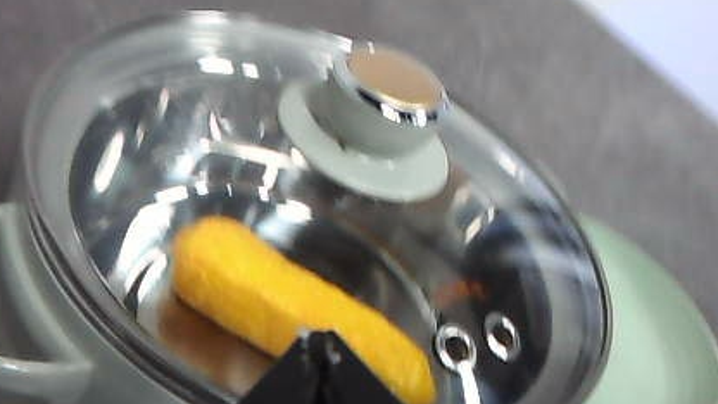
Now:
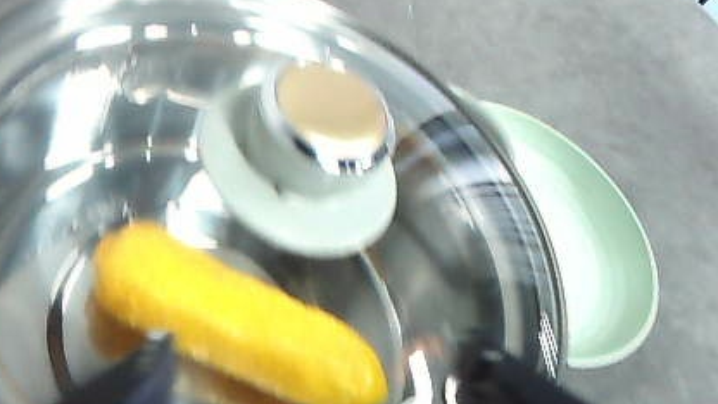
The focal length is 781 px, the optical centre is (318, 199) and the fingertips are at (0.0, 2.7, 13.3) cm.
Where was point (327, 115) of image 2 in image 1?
[391, 84]
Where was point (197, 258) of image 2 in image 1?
[265, 250]
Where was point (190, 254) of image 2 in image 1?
[259, 245]
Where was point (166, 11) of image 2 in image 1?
[259, 52]
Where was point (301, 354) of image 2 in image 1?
[353, 340]
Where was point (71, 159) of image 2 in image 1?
[168, 179]
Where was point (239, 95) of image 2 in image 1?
[315, 85]
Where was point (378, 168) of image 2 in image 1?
[434, 136]
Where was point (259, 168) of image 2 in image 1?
[329, 129]
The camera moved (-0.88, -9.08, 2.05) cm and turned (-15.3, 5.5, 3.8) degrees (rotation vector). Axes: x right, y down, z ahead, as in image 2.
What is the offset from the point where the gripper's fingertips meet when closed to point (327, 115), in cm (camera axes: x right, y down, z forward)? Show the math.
In image 1: (391, 84)
Lens distortion: small
Without the rotation = (391, 84) rotated by (15.3, -5.5, -3.8) degrees = (303, -145)
Disparity in y = -145 - 115 = -260 px
Pixels from centre = -145 - 199 = -344 px
Depth = (focal length · move down - pixels from centre · move ahead) / disparity = (781 · (-9.08) - (-344) · 2.05) / (-260) = (-7091.48 - (-705.2)) / (-260) = -6386.28 / (-260) = 24.6 cm
Right of the camera = (x - centre x) · depth / focal length = (327 - 318) · 24.6 / 781 = 0.3 cm
Down from the camera = (y - centre y) · depth / focal length = (115 - 199) · 24.6 / 781 = -2.6 cm
From the fingertips = (right, down, depth) - fingertips = (0.3, -2.6, 24.6) - (0.0, 2.7, 13.3) = (0.3, -5.3, 11.3) cm
Between the fingers? no
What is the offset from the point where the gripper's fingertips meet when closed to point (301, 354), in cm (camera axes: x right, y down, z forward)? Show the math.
In image 1: (353, 340)
Lens distortion: small
Without the rotation = (353, 340) rotated by (15.3, -5.5, -3.8) degrees = (280, 130)
Disparity in y = 130 - 354 = -224 px
Pixels from centre = 130 - 199 = -69 px
Depth = (focal length · move down - pixels from centre · move ahead) / disparity = (781 · (-9.08) - (-69) · 2.05) / (-224) = (-7091.48 - (-141.45)) / (-224) = -6950.03 / (-224) = 31.0 cm
Right of the camera = (x - centre x) · depth / focal length = (301 - 318) · 31.0 / 781 = -0.7 cm
Down from the camera = (y - centre y) · depth / focal length = (354 - 199) · 31.0 / 781 = 6.2 cm
From the fingertips = (right, down, depth) - fingertips = (-0.7, 6.2, 31.0) - (0.0, 2.7, 13.3) = (-0.7, 3.5, 17.7) cm
Between the fingers? no
